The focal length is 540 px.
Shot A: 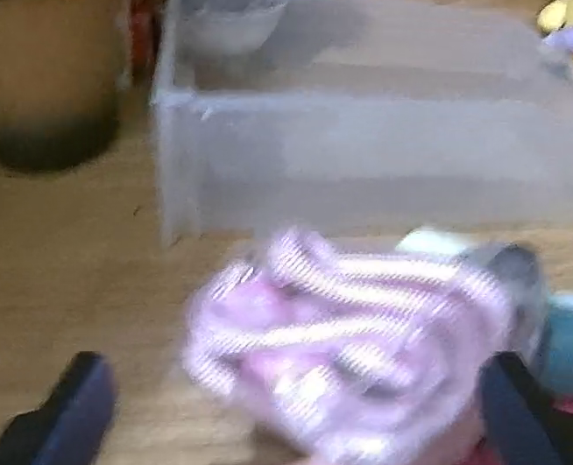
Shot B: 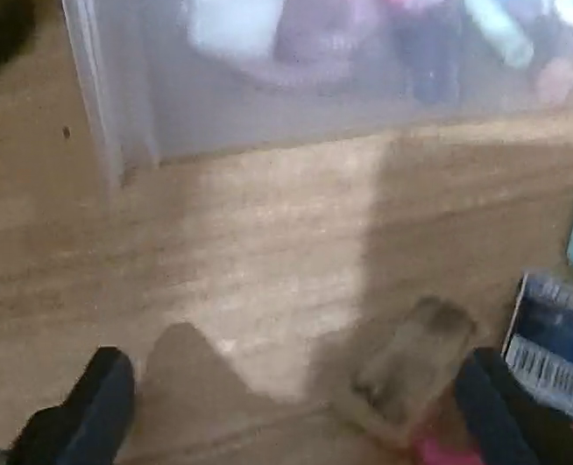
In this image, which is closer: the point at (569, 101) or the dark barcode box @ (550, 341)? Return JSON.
{"value": "dark barcode box @ (550, 341)"}
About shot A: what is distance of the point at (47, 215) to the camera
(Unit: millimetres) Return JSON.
{"value_mm": 259}
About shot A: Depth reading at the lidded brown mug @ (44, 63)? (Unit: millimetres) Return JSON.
{"value_mm": 242}
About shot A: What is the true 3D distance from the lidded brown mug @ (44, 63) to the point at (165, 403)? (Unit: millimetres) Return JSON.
{"value_mm": 174}
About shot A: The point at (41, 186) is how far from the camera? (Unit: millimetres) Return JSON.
{"value_mm": 277}
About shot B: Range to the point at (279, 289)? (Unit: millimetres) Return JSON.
{"value_mm": 153}
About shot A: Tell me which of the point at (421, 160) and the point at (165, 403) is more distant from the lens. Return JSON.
{"value": "point at (421, 160)"}
